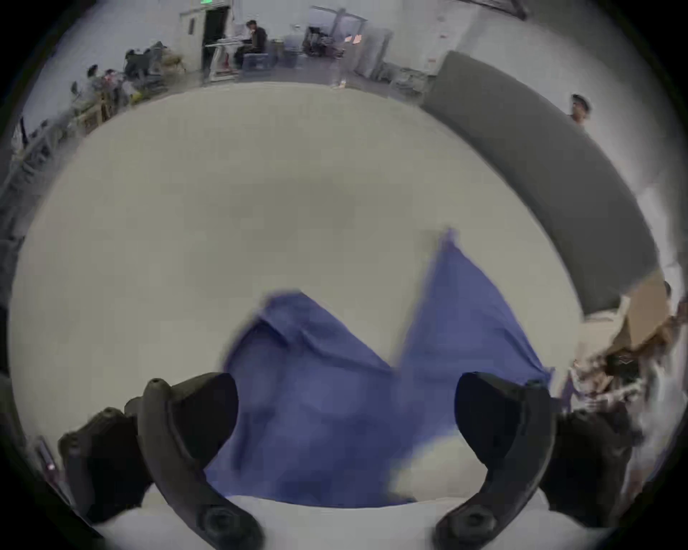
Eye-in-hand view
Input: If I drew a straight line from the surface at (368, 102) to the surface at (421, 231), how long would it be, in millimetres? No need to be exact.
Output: 886 mm.
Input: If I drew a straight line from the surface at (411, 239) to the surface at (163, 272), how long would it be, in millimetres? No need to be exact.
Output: 361 mm.
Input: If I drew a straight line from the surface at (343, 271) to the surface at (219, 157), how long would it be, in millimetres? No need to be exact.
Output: 351 mm.
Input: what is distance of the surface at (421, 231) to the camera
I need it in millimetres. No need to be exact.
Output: 327 mm.
